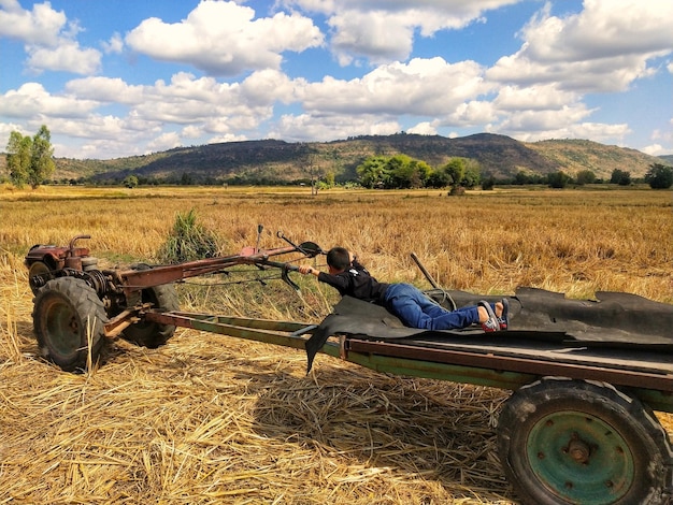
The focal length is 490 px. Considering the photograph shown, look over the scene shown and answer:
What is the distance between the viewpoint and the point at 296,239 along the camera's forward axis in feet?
45.0

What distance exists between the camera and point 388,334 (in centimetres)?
345

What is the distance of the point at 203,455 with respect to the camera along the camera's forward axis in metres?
3.63

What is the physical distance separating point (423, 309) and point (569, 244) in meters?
9.97

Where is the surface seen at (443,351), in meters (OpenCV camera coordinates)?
(0.69, 0.64, 3.16)

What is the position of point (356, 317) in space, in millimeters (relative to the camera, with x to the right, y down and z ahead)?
(156, 510, 3871)

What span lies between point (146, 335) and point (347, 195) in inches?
2485

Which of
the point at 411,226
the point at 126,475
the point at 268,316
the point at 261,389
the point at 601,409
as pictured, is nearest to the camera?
the point at 601,409

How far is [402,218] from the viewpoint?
22.2 meters

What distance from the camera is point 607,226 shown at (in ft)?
60.9

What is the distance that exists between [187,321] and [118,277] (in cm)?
111

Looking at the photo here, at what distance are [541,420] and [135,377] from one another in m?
3.91

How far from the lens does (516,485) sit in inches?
118

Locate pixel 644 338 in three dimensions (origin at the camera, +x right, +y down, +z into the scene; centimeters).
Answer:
(223, 63, 357)

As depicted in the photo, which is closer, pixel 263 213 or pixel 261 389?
pixel 261 389

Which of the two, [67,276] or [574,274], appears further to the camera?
[574,274]

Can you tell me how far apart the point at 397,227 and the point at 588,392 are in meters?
14.8

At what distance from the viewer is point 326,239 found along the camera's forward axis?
12930 mm

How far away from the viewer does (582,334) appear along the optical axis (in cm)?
353

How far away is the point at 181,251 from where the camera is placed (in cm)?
1181

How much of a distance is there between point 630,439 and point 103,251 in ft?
44.9

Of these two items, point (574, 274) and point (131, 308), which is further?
point (574, 274)

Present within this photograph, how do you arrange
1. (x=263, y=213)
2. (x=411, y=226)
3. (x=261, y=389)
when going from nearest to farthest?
(x=261, y=389) < (x=411, y=226) < (x=263, y=213)
